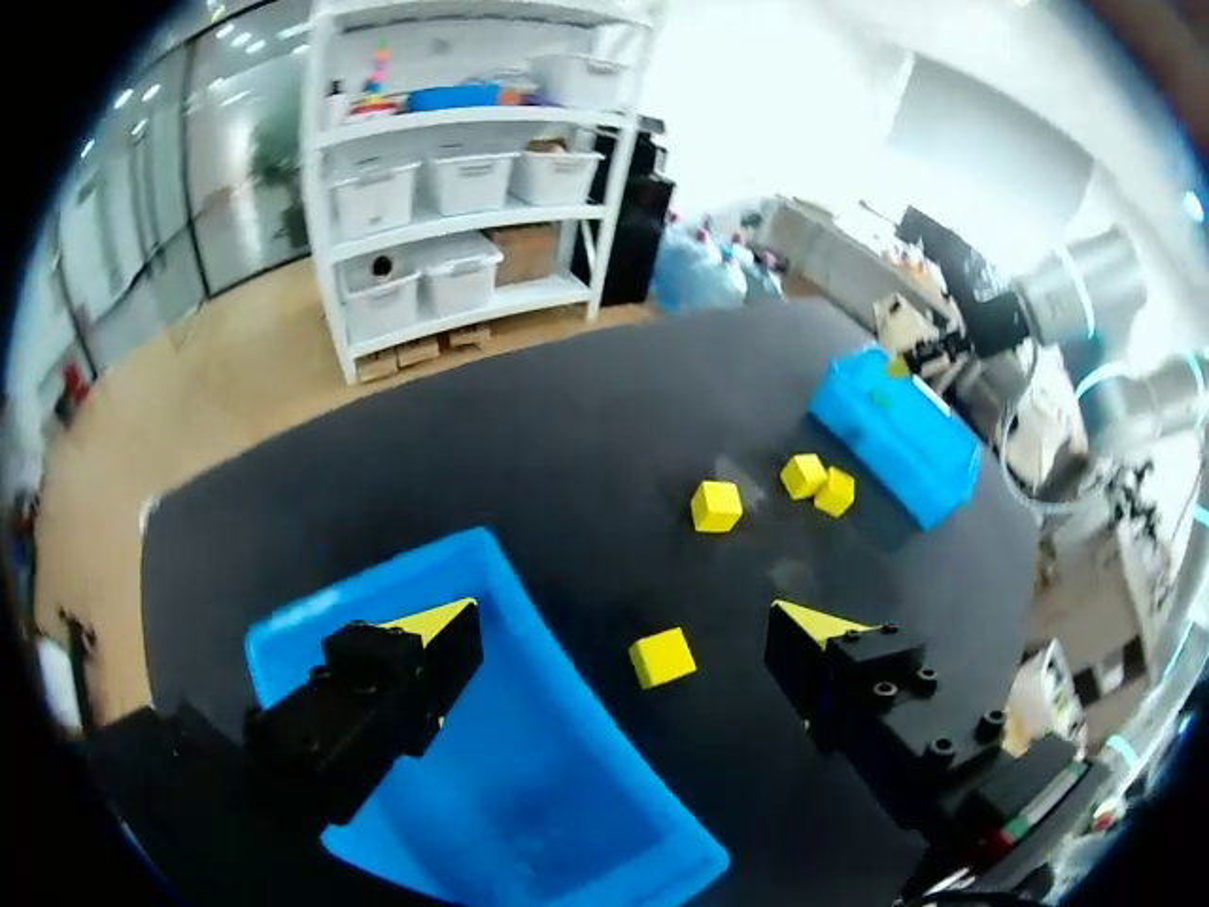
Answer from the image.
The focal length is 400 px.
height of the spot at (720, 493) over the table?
Measured up from the table, the spot at (720, 493) is at 2.8 cm.
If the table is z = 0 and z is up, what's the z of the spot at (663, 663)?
Relative to the table, the height of the spot at (663, 663) is 2.7 cm.
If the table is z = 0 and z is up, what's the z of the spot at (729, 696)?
Measured up from the table, the spot at (729, 696) is at 0.0 cm.
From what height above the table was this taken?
The lens's height over the table is 26.4 cm.
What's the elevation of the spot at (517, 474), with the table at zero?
Relative to the table, the height of the spot at (517, 474) is 0.0 cm.
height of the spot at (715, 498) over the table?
Relative to the table, the height of the spot at (715, 498) is 2.9 cm.
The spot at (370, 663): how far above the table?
The spot at (370, 663) is 17.8 cm above the table.
